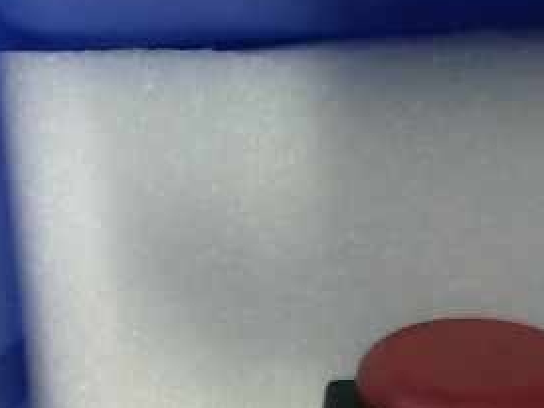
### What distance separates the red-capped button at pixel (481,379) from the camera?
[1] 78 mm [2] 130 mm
2

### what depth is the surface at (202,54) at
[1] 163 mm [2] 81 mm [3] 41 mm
1

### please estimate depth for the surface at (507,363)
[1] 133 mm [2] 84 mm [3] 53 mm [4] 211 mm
1

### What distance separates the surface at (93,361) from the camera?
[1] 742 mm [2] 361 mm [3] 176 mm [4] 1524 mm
3

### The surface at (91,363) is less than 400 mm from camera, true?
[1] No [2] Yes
2

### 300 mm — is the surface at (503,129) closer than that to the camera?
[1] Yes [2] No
1

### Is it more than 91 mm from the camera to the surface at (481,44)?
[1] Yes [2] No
1

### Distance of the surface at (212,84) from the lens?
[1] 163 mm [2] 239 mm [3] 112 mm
1

